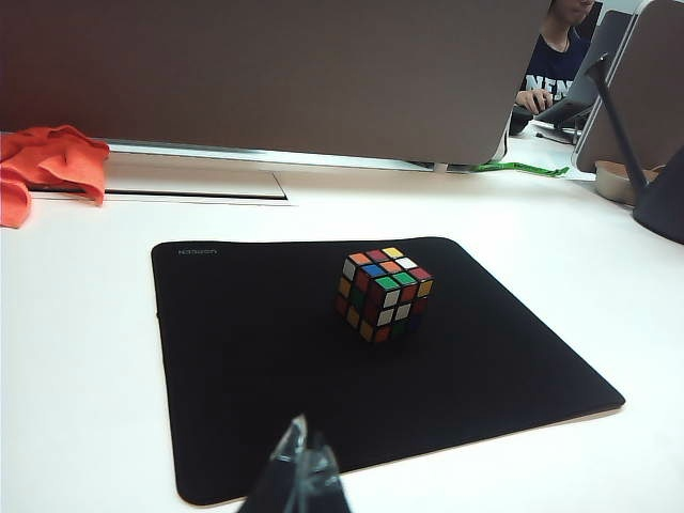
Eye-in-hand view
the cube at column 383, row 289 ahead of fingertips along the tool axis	26cm
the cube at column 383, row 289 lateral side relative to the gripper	right
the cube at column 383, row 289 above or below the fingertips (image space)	above
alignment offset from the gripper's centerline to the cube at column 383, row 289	3cm to the right, 13cm down
